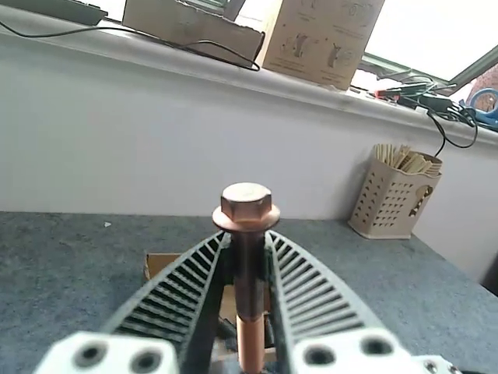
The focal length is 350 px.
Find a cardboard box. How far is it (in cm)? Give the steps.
Location: (317, 38)
Endpoints: (267, 18), (365, 45)
Size in pixels = √((365 − 267)² + (45 − 18)²) = 102 px
Real size ≈ 17.0 cm
Depth = focal length × real size ÷ size in pixels = 350 × 17.0 ÷ 102 = 58.3 cm
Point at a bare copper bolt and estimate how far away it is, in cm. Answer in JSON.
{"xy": [246, 213], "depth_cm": 11.3}
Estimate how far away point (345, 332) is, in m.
0.080
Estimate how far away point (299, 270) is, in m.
0.103
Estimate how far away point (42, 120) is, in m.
0.442
